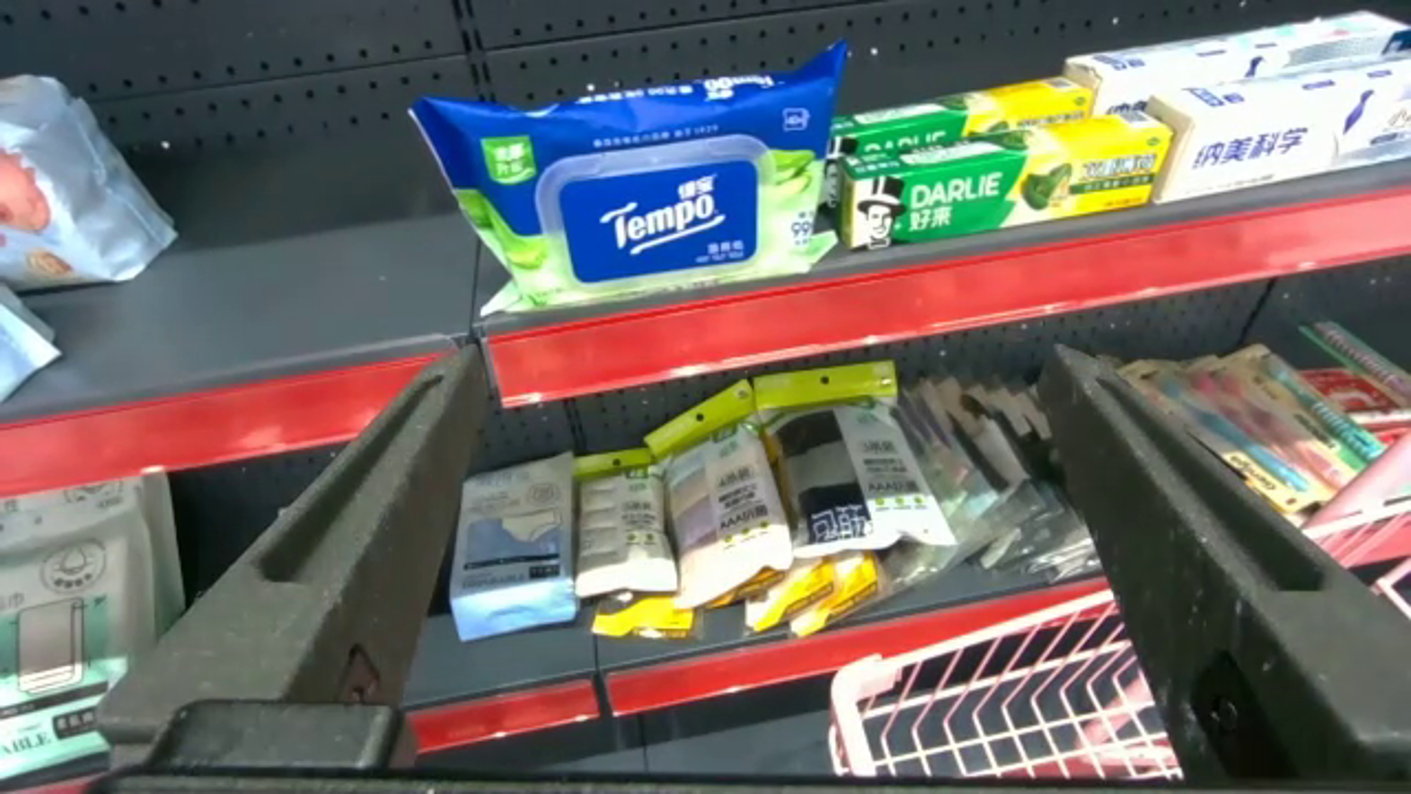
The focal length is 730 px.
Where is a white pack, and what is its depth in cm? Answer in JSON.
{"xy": [84, 228], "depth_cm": 42.9}
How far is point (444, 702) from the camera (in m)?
0.684
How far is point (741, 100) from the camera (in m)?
0.326
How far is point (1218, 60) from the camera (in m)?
0.448
